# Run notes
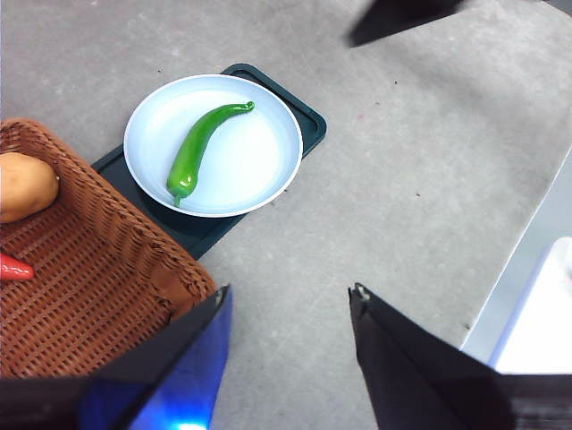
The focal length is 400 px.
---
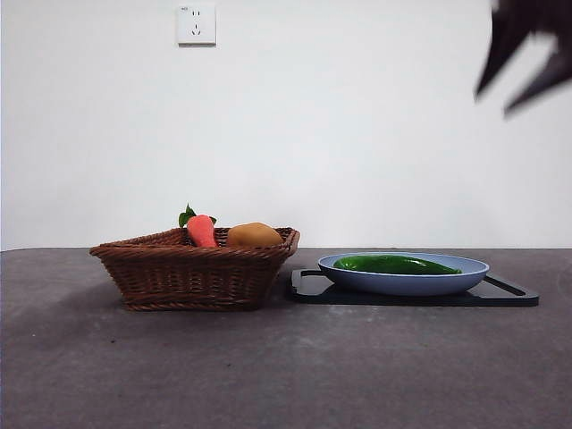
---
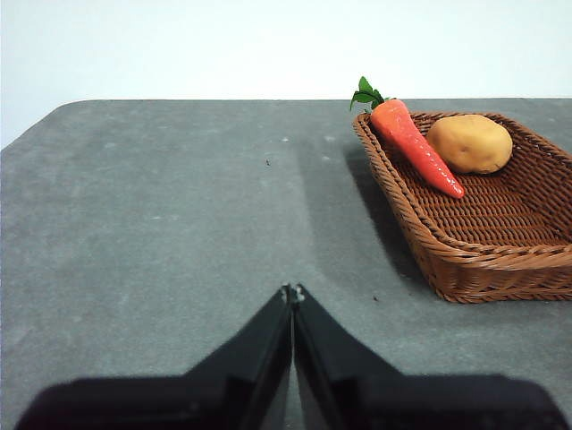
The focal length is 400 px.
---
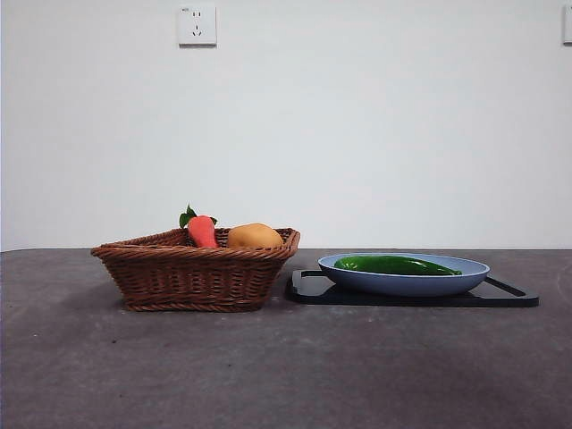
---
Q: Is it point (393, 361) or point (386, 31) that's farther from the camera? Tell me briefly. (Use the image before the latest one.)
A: The more distant is point (386, 31).
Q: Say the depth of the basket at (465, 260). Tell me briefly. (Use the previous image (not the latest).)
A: Roughly 9.9 in from the viewpoint.
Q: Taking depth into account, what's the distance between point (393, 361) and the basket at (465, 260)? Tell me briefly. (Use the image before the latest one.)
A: Around 3.0 in, point to point.
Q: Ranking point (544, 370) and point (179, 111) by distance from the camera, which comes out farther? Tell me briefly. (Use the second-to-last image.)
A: Point (179, 111) is farther.
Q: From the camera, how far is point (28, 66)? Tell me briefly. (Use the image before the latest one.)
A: Somewhere near 26.3 in.
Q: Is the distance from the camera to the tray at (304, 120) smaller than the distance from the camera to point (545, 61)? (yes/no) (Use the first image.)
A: yes
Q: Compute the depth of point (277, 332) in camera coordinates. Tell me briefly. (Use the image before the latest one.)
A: It's about 3.8 in away.
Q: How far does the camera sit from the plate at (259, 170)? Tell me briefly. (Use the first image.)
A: Close to 19.1 in.
